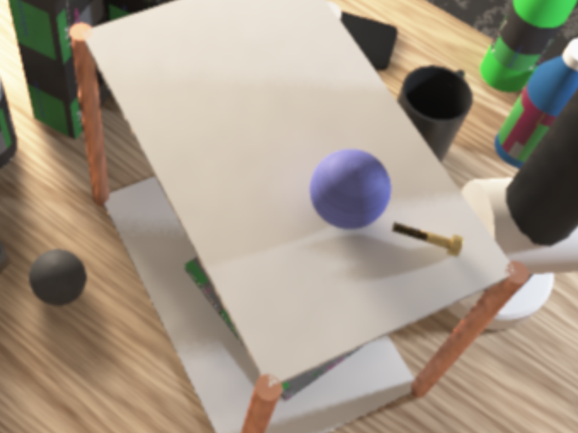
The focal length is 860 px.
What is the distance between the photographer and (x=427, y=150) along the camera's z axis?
2.213 ft

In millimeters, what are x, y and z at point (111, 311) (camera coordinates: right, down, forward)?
(-180, 96, 863)

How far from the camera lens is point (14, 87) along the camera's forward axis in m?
0.980

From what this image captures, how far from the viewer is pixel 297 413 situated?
32.73 inches

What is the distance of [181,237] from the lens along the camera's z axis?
0.907 m

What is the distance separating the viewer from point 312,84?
0.692 metres

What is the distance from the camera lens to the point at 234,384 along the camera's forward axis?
0.837m

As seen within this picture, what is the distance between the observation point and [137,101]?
0.663 metres

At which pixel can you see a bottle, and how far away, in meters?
(543, 101), 0.916 meters

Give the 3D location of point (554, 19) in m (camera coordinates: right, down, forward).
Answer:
(0.282, -0.210, 0.957)

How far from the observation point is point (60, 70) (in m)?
0.852
